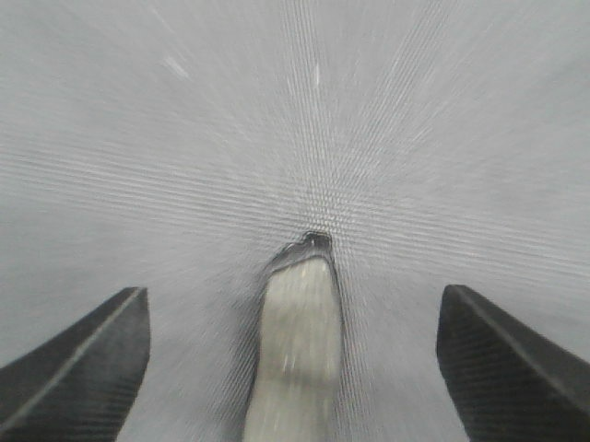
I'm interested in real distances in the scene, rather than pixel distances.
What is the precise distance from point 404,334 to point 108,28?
0.183 metres

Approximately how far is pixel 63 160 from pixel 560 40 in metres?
0.215

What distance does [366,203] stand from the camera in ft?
0.646

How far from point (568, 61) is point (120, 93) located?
7.37 inches

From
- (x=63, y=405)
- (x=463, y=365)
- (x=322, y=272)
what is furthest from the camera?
(x=322, y=272)

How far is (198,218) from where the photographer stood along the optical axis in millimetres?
200

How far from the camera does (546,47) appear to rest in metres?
0.189

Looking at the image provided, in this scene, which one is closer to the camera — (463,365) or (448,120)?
(463,365)

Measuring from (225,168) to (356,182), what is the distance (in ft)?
0.187

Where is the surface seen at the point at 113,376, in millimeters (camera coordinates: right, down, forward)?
(-39, 36, 98)

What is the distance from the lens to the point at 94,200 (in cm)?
20.1

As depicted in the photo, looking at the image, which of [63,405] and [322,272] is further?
[322,272]

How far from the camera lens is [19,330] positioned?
208mm

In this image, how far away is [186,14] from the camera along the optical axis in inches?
7.55

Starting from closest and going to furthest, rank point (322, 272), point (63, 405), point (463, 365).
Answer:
point (63, 405) < point (463, 365) < point (322, 272)

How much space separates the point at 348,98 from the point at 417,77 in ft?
0.098

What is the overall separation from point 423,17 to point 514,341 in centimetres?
14.5

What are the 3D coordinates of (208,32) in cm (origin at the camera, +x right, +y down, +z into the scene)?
(-3.6, -7.3, 19.2)

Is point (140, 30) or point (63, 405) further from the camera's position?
point (140, 30)

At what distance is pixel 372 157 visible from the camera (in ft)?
0.640

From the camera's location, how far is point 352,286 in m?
0.200

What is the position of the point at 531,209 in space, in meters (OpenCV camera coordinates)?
(0.100, 0.002, 0.195)

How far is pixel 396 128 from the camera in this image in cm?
19.4
